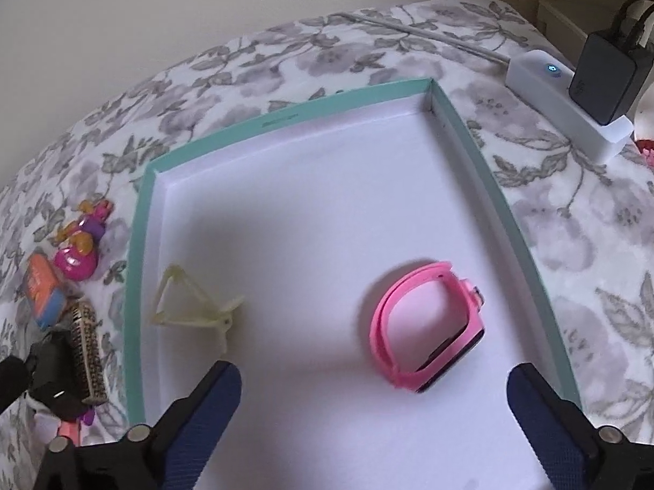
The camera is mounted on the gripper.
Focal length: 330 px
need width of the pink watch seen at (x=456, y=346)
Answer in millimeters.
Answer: Around 61 mm
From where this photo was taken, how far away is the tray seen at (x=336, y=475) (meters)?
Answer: Around 0.144 m
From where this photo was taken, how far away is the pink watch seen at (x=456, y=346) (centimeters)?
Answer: Around 14.4 cm
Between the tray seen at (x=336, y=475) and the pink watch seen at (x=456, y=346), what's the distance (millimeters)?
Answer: Around 89 mm
